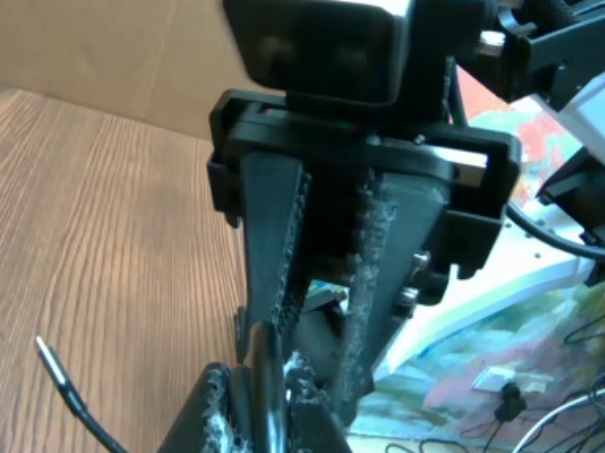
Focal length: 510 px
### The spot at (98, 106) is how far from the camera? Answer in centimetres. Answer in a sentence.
The spot at (98, 106) lies at roughly 81.7 cm from the camera.

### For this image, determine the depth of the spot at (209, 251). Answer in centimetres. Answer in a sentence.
In this image, the depth of the spot at (209, 251) is roughly 66.7 cm.

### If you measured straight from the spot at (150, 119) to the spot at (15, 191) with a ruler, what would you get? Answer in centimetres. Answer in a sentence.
A straight line from the spot at (150, 119) to the spot at (15, 191) would be 29.6 cm long.

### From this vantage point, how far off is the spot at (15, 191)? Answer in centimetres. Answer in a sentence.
Measured from the camera, the spot at (15, 191) is 60.3 cm away.

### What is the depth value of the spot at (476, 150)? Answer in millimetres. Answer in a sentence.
From where the picture was taken, the spot at (476, 150) is about 168 mm away.

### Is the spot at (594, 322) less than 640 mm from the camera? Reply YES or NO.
NO

